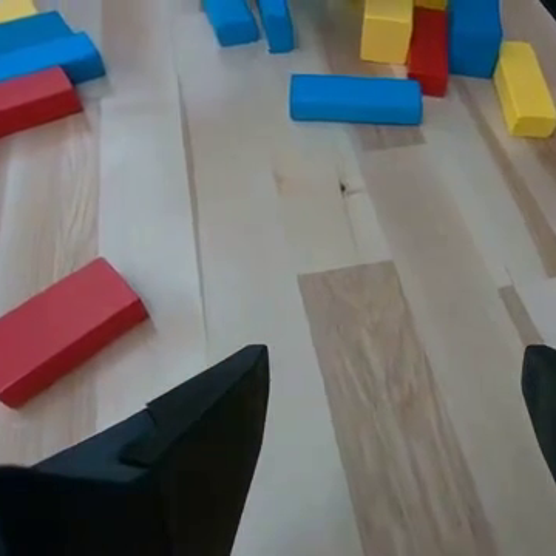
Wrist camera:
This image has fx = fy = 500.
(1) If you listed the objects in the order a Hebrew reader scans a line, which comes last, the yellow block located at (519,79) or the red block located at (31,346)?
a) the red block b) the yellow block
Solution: a
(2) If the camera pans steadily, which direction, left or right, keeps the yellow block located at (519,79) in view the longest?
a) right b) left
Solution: a
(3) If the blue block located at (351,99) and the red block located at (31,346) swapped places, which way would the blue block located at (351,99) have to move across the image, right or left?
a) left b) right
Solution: a
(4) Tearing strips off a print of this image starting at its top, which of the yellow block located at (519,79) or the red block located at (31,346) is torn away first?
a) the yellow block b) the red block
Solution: a
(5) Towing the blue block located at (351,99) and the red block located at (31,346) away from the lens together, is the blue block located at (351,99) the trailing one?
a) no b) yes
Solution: a
